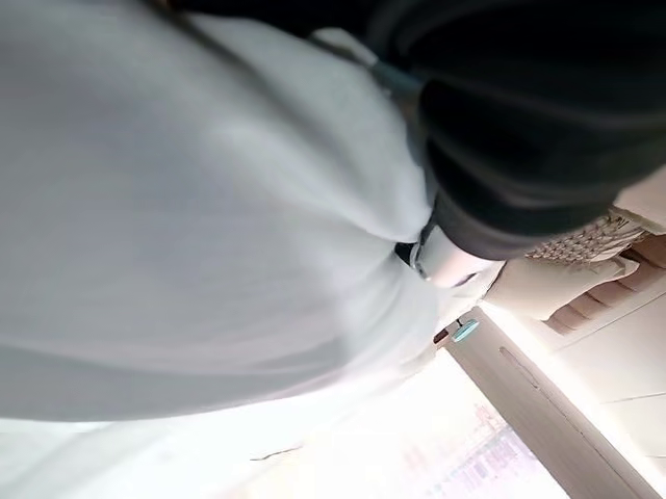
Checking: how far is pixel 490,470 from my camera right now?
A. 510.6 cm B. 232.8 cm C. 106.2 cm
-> B.
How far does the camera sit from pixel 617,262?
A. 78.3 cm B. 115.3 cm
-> B.
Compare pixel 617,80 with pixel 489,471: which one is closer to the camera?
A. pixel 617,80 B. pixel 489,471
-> A.
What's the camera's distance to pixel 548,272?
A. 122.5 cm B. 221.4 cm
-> A.
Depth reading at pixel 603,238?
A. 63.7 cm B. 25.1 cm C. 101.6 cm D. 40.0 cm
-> C.
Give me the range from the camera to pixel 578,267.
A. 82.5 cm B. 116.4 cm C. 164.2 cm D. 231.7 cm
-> B.
